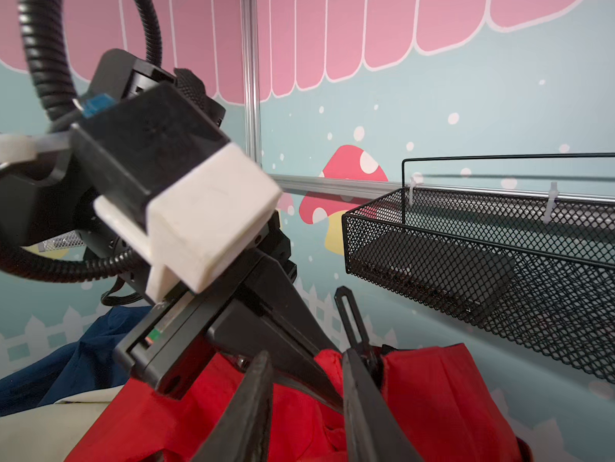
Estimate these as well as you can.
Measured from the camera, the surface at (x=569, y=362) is 20.0 cm away.
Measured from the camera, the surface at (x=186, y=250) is 6.5 cm away.
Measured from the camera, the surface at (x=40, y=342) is 58.1 cm away.
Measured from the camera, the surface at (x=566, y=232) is 29.3 cm away.
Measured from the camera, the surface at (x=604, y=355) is 18.4 cm away.
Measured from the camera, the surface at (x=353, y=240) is 34.1 cm away.
